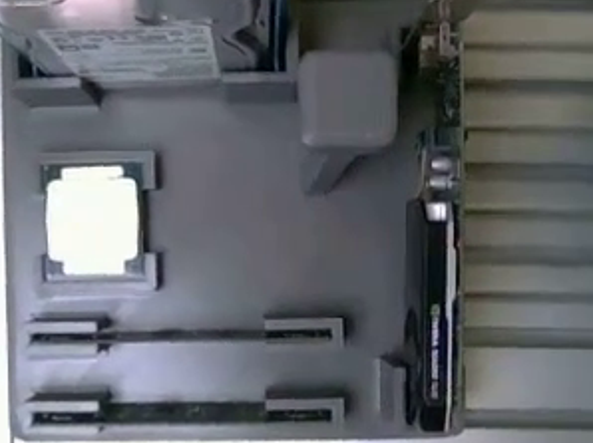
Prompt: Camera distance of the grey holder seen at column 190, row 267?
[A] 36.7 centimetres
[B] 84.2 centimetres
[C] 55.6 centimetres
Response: A

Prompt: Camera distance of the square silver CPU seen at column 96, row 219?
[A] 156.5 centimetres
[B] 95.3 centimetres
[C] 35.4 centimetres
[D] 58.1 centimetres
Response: C

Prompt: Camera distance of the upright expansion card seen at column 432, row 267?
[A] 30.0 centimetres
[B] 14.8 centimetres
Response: A

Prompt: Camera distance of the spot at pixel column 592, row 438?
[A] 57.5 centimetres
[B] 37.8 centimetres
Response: B

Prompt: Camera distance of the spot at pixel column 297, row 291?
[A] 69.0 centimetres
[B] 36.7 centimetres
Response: B

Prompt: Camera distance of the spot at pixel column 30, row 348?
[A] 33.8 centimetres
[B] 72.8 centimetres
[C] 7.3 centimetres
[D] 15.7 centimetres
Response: A

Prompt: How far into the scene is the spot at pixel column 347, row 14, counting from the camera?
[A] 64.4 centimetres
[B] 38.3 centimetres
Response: B

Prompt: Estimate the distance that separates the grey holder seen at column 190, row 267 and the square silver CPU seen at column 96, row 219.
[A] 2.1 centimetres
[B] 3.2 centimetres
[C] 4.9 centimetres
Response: C

